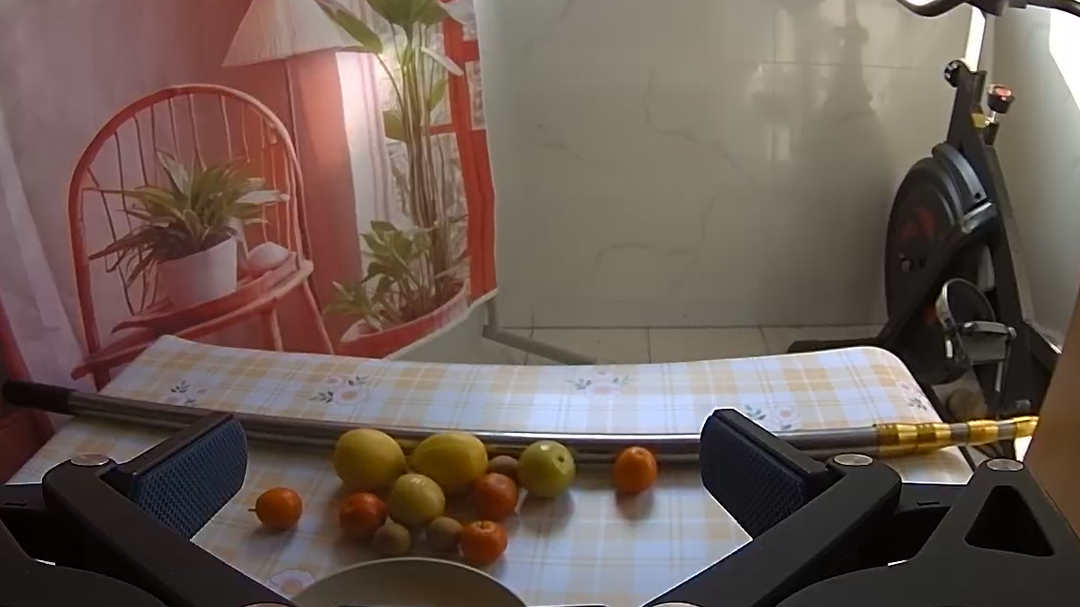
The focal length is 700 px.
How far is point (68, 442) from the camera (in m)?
0.650
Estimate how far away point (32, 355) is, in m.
0.813
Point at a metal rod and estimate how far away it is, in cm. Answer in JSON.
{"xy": [412, 432], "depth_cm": 61.4}
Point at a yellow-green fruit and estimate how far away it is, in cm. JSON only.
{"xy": [548, 467], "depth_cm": 54.3}
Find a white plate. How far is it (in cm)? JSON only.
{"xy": [412, 582], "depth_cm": 46.0}
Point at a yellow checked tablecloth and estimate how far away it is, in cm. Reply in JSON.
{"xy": [599, 535], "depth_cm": 50.8}
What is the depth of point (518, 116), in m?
1.592
